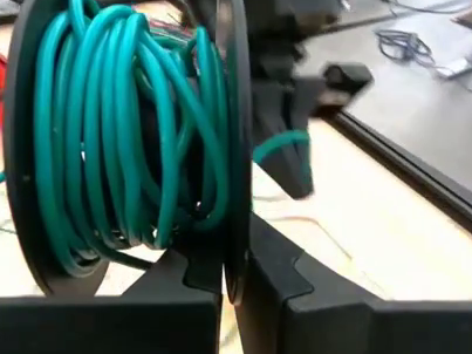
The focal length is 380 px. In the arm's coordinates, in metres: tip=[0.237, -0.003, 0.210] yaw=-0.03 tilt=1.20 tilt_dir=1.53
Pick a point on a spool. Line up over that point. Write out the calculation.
Spool: at (127, 131)
Where the gripper would land: (225, 215)
Error right in the image ≈ -0.025 m
Error up in the image ≈ -0.006 m (measured parallel to the ground, though from here the point appears above the landing spot)
Image right, in the arm's axes = (cos(yaw), sin(yaw)) = (cos(-0.03), sin(-0.03)) = (1.000, -0.030)
Image up, in the arm's axes = (-sin(yaw), cos(yaw)) = (0.030, 1.000)
Move = error right * image right + error up * image up = -0.025 * (1.000, -0.030) + (-0.006) * (0.030, 1.000) = (-0.025, -0.005) m
New position = tip + move = (0.237, -0.003) + (-0.025, -0.005) = (0.212, -0.008) m
Length of the move = sqrt((-0.025)^2 + (-0.005)^2) = 0.025 m
Already lined up (within 0.02 m)? 0.025 >= 0.02, so no
